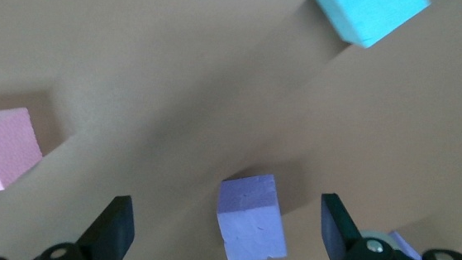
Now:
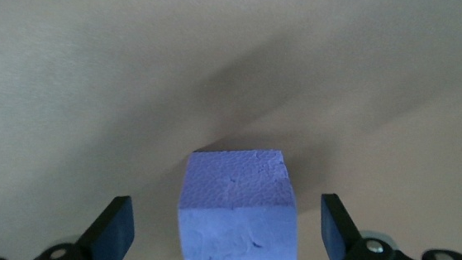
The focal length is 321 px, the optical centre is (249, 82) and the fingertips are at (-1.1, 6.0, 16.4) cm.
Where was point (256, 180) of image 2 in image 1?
[257, 193]
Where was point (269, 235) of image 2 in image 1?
[266, 222]
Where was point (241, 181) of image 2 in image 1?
[249, 195]
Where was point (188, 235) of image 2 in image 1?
[223, 227]
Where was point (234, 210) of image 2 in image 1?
[245, 211]
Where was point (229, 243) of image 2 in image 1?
[245, 229]
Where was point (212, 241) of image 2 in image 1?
[237, 229]
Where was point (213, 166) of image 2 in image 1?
[234, 188]
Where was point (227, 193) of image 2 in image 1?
[241, 202]
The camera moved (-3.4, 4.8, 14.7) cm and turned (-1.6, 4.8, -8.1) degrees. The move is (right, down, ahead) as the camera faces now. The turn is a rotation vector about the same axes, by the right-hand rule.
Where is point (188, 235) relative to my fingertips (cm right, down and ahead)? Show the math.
Same point in image 1: (223, 227)
Lens distortion: small
Without the rotation = (223, 227) rotated by (1.6, -4.8, 8.1) degrees = (177, 211)
Disparity in y = 211 - 235 = -24 px
Pixels from centre = 211 - 82 = 129 px
Depth = (focal length * move down - pixels from centre * move ahead) / disparity = (321 * 4.8 - 129 * 14.7) / (-24) = (1540.8 - 1896.3) / (-24) = -355.5 / (-24) = 14.8 cm
Right of the camera = (x - centre x) * depth / focal length = (188 - 249) * 14.8 / 321 = -2.8 cm
Down from the camera = (y - centre y) * depth / focal length = (235 - 82) * 14.8 / 321 = 7.1 cm
From the fingertips = (right, down, depth) - fingertips = (-2.8, 7.1, 14.8) - (-1.1, 6.0, 16.4) = (-1.7, 1.1, -1.6) cm
If I closed now, would that point be between the fingertips? maybe
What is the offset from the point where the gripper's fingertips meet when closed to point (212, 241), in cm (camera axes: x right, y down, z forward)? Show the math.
Same point in image 1: (237, 229)
Lens distortion: small
Without the rotation = (237, 229) rotated by (1.6, -4.8, 8.1) degrees = (190, 215)
Disparity in y = 215 - 241 = -26 px
Pixels from centre = 215 - 82 = 133 px
Depth = (focal length * move down - pixels from centre * move ahead) / disparity = (321 * 4.8 - 133 * 14.7) / (-26) = (1540.8 - 1955.1) / (-26) = -414.3 / (-26) = 15.9 cm
Right of the camera = (x - centre x) * depth / focal length = (212 - 249) * 15.9 / 321 = -1.8 cm
Down from the camera = (y - centre y) * depth / focal length = (241 - 82) * 15.9 / 321 = 7.9 cm
From the fingertips = (right, down, depth) - fingertips = (-1.8, 7.9, 15.9) - (-1.1, 6.0, 16.4) = (-0.7, 1.9, -0.5) cm
If I closed now, would that point be between the fingertips? no
